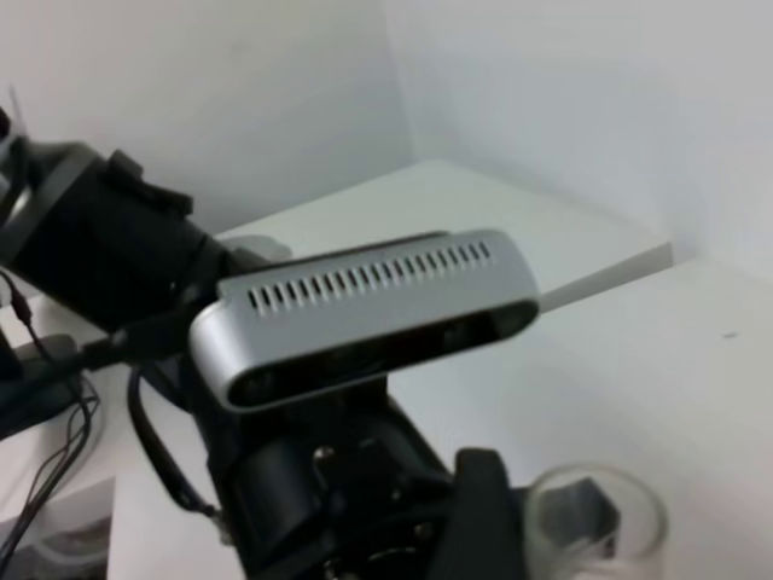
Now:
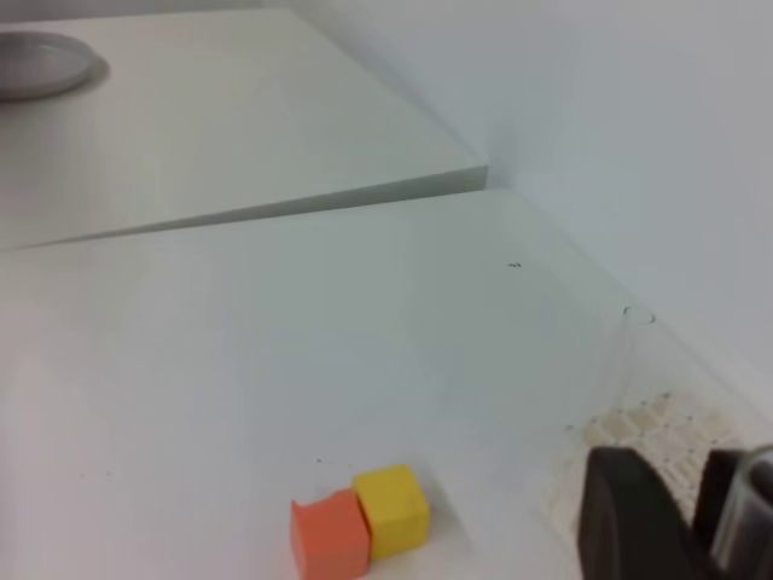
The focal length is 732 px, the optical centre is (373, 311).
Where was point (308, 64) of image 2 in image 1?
[463, 197]
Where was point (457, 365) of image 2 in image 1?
[686, 458]
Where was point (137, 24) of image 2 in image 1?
[307, 208]
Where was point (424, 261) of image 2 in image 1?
[621, 353]
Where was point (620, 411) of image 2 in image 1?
out of view
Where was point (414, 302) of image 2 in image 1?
[620, 398]
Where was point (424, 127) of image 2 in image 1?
[591, 222]
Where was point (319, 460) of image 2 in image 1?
out of view
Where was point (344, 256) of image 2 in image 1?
[533, 367]
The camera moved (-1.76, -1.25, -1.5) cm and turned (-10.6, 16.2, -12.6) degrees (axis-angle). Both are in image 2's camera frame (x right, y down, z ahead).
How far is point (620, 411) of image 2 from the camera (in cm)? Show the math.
In image 1: out of view, so can't triangulate
Estimated depth: about 44.3 cm
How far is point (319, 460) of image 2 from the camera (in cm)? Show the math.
In image 1: out of view, so can't triangulate
Estimated depth: about 48.6 cm
